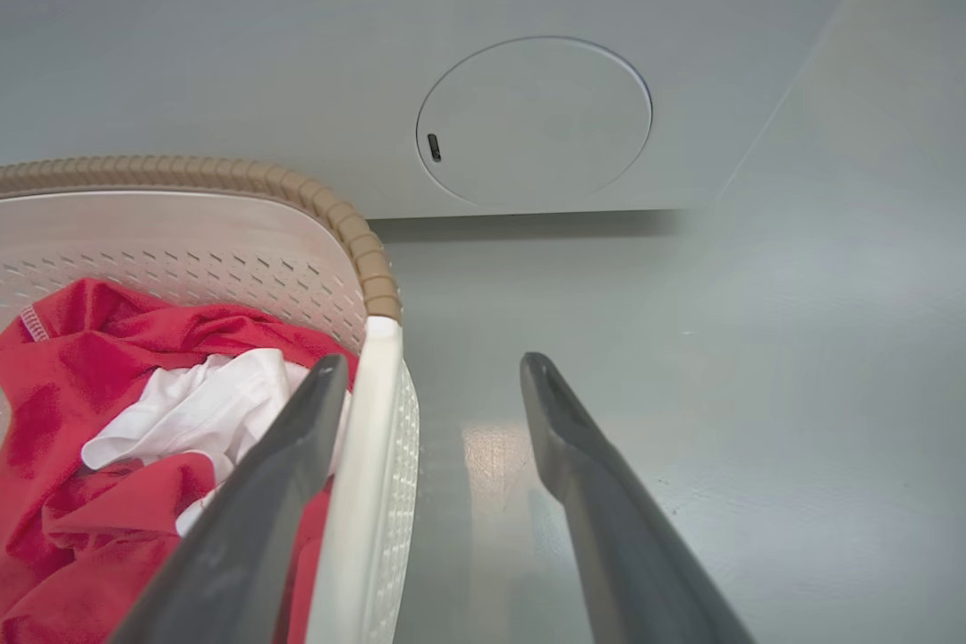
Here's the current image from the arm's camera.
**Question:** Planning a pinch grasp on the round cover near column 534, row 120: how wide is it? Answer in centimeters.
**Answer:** 11.2 cm.

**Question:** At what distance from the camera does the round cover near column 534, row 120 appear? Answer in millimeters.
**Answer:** 212 mm.

